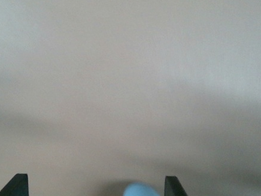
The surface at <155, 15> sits 385 mm from the camera.
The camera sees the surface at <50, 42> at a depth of 364 mm.
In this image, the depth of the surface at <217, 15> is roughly 400 mm.
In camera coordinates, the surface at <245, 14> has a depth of 407 mm.
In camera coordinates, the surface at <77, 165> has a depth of 393 mm.
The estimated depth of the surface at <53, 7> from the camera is 359 mm.
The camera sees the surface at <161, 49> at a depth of 393 mm.
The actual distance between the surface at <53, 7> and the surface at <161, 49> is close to 188 mm.
